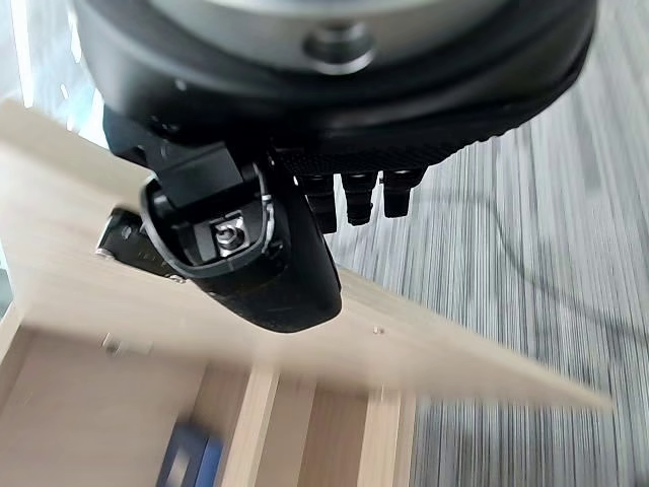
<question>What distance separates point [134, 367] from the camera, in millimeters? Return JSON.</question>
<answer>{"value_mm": 508}</answer>
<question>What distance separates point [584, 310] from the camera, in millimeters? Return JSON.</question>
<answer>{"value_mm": 595}</answer>
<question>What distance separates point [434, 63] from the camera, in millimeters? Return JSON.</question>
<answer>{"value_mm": 48}</answer>
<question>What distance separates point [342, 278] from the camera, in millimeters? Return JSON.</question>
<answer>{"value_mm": 151}</answer>
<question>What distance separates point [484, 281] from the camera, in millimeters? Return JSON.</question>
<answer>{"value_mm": 774}</answer>
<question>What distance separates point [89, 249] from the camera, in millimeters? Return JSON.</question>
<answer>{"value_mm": 132}</answer>
